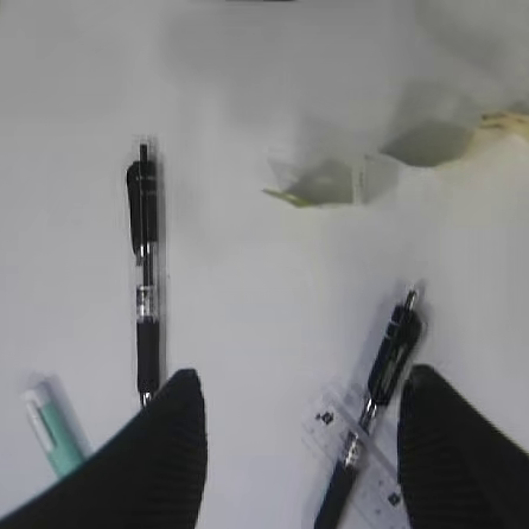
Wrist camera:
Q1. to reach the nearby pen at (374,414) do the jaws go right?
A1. yes

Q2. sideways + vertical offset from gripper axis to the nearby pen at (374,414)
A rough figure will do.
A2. 4 cm right and 12 cm down

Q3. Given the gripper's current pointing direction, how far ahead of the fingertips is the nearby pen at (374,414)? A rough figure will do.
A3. 13 cm

